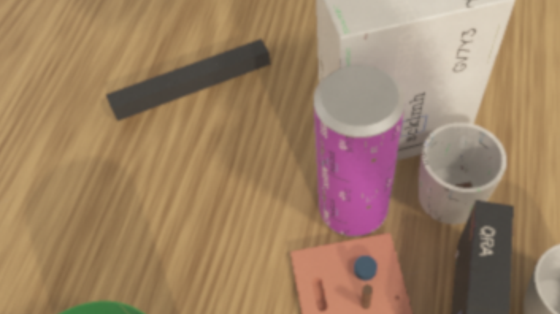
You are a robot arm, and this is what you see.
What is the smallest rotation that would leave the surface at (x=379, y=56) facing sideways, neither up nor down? 0 degrees
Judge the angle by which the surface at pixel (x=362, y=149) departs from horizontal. 90 degrees
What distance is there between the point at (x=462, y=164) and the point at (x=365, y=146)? 15 centimeters
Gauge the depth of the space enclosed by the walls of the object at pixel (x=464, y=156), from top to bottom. 5 centimeters
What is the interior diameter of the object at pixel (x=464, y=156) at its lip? 5 centimeters
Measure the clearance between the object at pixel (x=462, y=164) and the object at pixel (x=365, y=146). 2 centimeters
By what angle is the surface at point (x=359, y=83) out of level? 0 degrees
